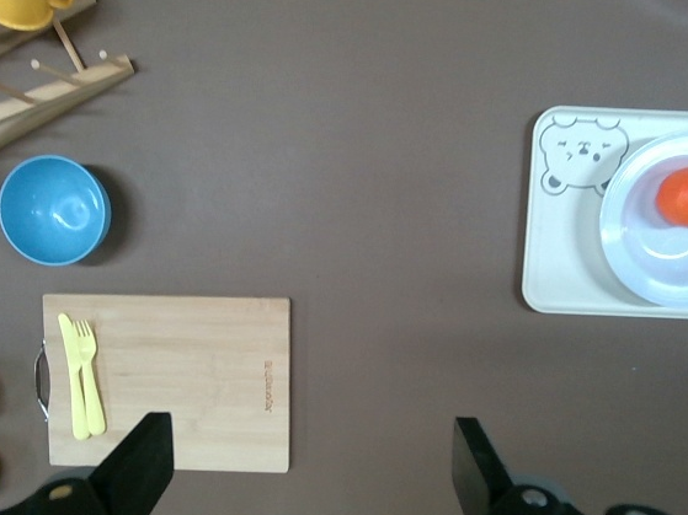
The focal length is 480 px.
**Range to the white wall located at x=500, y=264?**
This photo doesn't show any white wall.

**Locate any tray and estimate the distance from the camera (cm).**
x=560, y=272, 62.5 cm

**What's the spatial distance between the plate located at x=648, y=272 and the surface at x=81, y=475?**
81.3 cm or so.

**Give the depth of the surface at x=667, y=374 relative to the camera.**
Roughly 63.3 cm.

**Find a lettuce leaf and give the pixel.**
The camera can't see the lettuce leaf from here.

